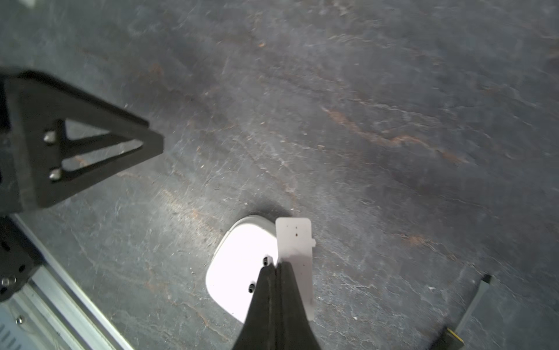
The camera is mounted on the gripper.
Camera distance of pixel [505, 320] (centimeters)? The camera is separated from pixel [505, 320] by 23.1 cm.
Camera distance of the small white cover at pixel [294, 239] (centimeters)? The camera is separated from the small white cover at pixel [294, 239] by 9.5 cm.
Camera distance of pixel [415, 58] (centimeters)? The camera is separated from pixel [415, 58] by 24.4 cm.
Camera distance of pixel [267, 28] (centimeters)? The camera is separated from pixel [267, 28] by 25.1 cm.
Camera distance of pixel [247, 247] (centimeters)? The camera is separated from pixel [247, 247] by 20.5 cm.
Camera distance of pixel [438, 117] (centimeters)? The camera is separated from pixel [438, 117] by 24.1 cm.
